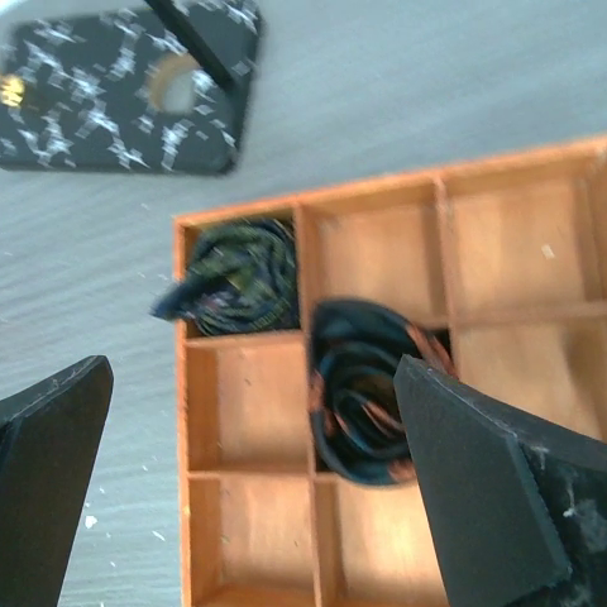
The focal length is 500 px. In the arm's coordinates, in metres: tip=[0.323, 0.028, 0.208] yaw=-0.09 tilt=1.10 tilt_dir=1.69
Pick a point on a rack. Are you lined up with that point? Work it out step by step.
Rack: pixel (531, 253)
Spot straight below the gripper: (350, 383)
Error right in the picture: about 0.104 m
Error up in the picture: about 0.078 m
Picture right, in the arm's axes = (cos(yaw), sin(yaw)) = (cos(-0.09), sin(-0.09)) = (0.996, -0.090)
Picture up, in the arm's axes = (-sin(yaw), cos(yaw)) = (0.090, 0.996)
Move = error right * picture right + error up * picture up = 0.104 * (0.996, -0.090) + 0.078 * (0.090, 0.996) = (0.111, 0.068) m
Goal = tip + move = (0.323, 0.028) + (0.111, 0.068) = (0.434, 0.096) m
Length of the move = sqrt(0.111^2 + 0.068^2) = 0.130 m
Lined up (within 0.02 m)? 0.130 >= 0.02, so no
